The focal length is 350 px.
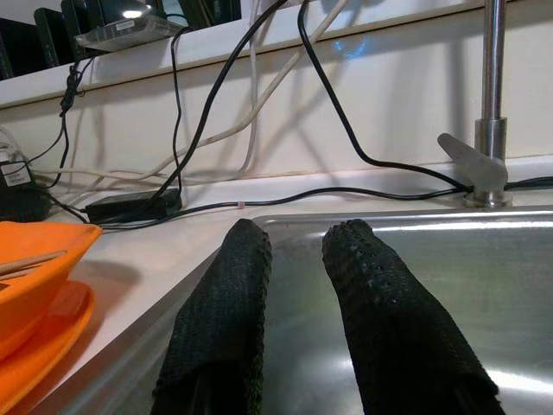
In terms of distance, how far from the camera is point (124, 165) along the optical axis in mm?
565

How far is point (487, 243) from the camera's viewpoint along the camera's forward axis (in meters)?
0.32

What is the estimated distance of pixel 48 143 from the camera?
0.60m

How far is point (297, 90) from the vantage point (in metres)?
0.45

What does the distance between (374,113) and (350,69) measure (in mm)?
62

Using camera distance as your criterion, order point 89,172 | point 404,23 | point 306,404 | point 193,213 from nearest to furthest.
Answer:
point 306,404
point 404,23
point 193,213
point 89,172

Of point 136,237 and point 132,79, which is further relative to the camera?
point 132,79

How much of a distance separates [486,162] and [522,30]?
0.524 feet

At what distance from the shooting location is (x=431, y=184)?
41.3 cm

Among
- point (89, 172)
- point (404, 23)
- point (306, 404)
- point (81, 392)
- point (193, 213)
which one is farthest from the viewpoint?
point (89, 172)

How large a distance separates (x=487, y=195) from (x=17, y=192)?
27.04 inches

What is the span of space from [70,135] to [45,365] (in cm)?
50.7

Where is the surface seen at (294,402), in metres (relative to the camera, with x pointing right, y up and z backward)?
(0.018, -0.200, -0.339)

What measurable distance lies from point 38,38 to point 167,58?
0.36 meters

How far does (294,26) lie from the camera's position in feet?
1.29

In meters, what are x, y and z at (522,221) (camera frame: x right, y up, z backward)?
(0.229, -0.018, -0.316)

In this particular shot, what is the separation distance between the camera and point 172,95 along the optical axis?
0.50m

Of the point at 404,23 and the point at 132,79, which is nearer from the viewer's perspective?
the point at 404,23

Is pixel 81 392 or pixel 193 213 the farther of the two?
pixel 193 213

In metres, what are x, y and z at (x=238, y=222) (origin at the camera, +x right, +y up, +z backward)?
(-0.011, -0.006, -0.098)

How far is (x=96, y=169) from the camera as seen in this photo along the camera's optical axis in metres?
0.59

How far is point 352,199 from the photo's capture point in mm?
447

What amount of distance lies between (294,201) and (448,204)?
19.1 centimetres
